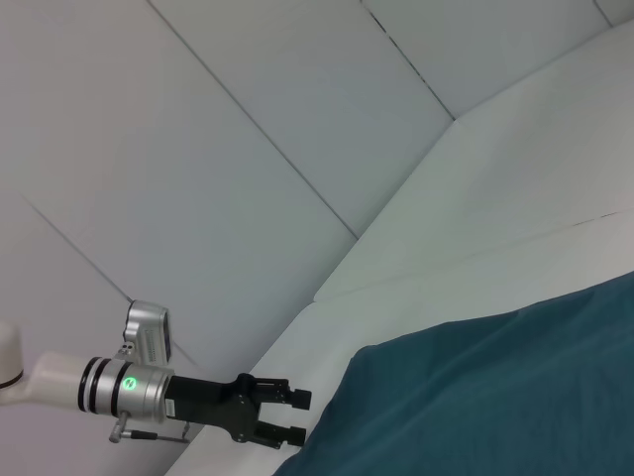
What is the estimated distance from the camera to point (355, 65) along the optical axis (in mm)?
1293

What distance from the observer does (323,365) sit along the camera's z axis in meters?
0.792

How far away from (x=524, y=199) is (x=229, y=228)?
1.794ft

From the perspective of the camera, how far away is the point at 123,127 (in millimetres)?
1042

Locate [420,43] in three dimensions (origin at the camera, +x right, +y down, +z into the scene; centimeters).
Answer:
(21.2, -42.7, 130.6)

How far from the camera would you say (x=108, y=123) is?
1.031 m

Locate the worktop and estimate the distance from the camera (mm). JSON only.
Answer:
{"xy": [514, 198], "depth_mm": 772}

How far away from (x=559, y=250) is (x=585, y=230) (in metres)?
0.031

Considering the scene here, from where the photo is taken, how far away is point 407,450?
47.7 cm

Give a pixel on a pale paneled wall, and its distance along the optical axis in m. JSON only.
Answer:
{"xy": [247, 129], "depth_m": 1.149}

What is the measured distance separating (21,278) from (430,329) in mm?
646

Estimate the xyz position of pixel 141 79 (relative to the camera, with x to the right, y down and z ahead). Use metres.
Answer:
(-0.321, -0.285, 1.071)

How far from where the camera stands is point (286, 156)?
118.0 centimetres

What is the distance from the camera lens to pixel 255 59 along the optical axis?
3.887 ft

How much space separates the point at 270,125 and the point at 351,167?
0.189 m

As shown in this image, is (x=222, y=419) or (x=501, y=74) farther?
(x=501, y=74)

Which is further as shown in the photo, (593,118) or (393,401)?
(593,118)

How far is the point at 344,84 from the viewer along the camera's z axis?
1.272m

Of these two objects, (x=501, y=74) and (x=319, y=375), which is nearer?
(x=319, y=375)
